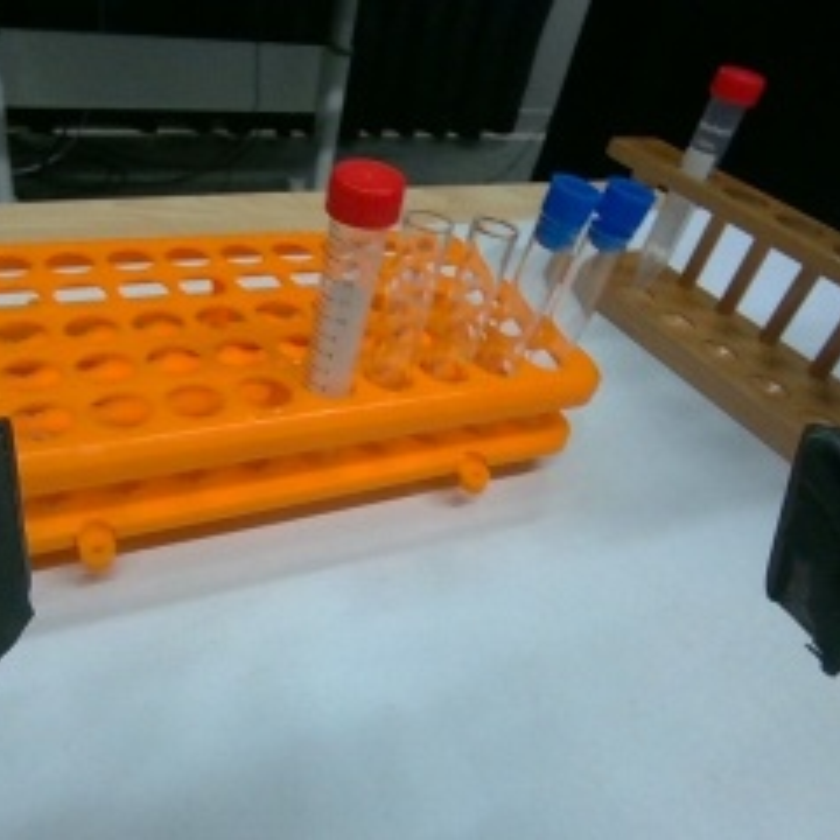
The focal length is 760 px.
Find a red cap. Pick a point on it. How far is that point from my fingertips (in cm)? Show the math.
Where the fingertips would meet: pixel (390, 472), depth ≈ 11.4 cm
Red cap: pixel (369, 183), depth ≈ 20.1 cm
Forward = object depth - fingertip depth = 20.1 - 11.4 = 8.7 cm
Right of the fingertips ≈ 0.2 cm
Down from the fingertips ≈ -7.1 cm
Straight-line distance = √(forward² + right² + down²) = √(8.7² + 0.2² + (-7.1)²) = 11.2 cm
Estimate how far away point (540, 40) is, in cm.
249.6
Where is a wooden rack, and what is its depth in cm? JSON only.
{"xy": [775, 386], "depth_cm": 36.9}
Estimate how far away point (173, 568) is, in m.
0.242
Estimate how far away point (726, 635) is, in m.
0.258
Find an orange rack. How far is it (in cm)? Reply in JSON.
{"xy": [127, 341], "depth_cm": 25.1}
